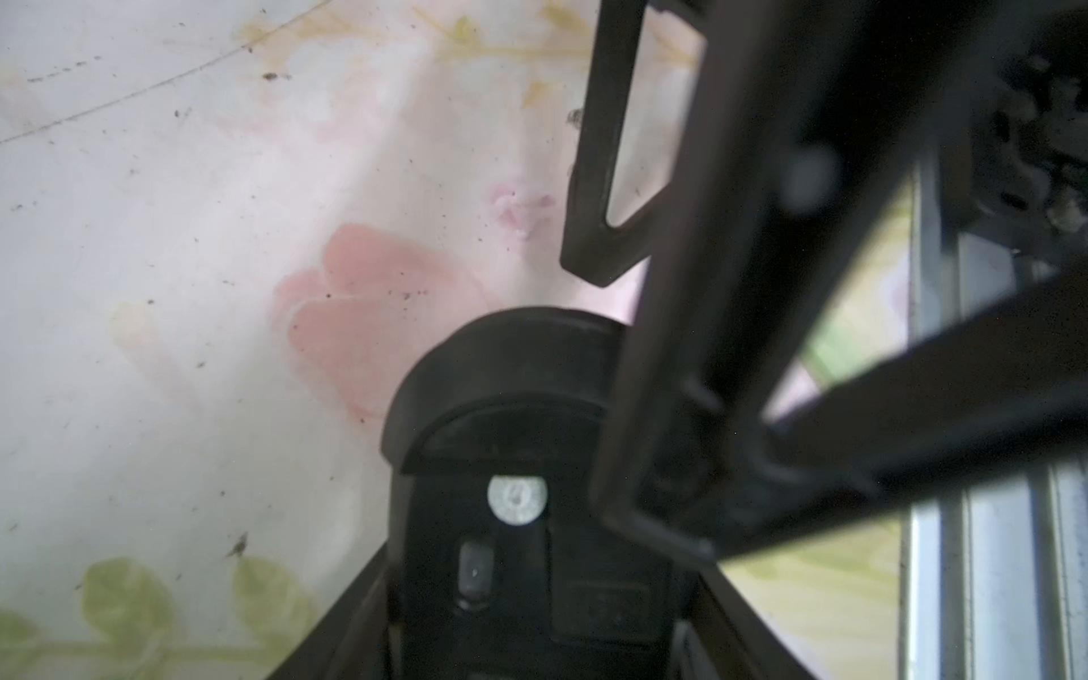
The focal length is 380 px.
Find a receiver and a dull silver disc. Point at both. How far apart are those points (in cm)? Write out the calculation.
Receiver: at (474, 568), depth ≈ 6.6 cm
Dull silver disc: at (516, 498), depth ≈ 6.5 cm
Gap in the image plane ≈ 1.4 cm
Depth gap = 6.6 - 6.5 = 0.1 cm
Distance = sqrt(gap in the image plane^2 + depth gap^2) = sqrt(1.4^2 + 0.1^2) = 1.4 cm
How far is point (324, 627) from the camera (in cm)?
6.5
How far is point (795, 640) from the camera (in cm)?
10.4
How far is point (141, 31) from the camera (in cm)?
13.5
